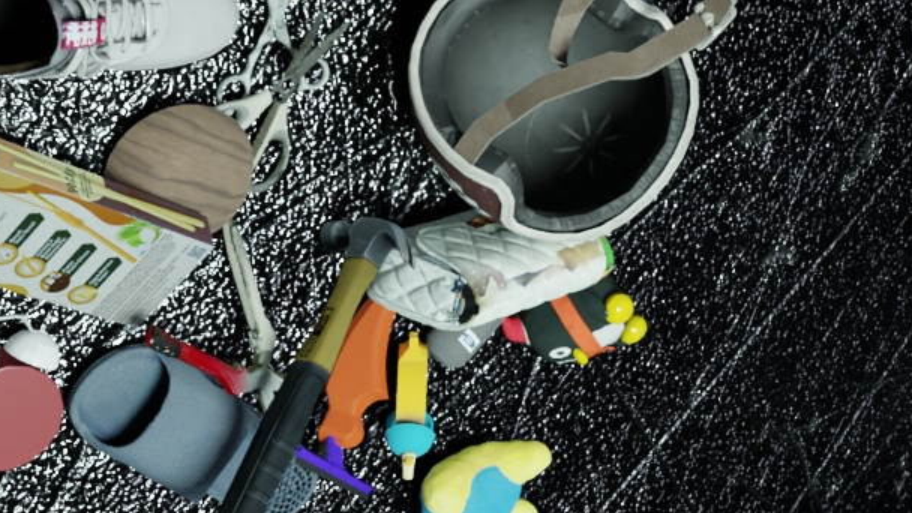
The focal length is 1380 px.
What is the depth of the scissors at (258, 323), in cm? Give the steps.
Edge pixels: (238, 227), (146, 344)
Real span parallel to the image plane ≈ 11.9 cm
Apparent span = √((238 − 146)² + (344 − 227)²) = 149 px
Depth = focal length × real span ÷ apparent span = 1380 × 11.9 ÷ 149 = 110.2 cm
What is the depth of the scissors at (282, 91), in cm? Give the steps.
Edge pixels: (342, 22), (265, 190)
Real span parallel to the image plane ≈ 14.5 cm
Apparent span = √((342 − 265)² + (190 − 22)²) = 185 px
Depth = focal length × real span ÷ apparent span = 1380 × 14.5 ÷ 185 = 108.2 cm
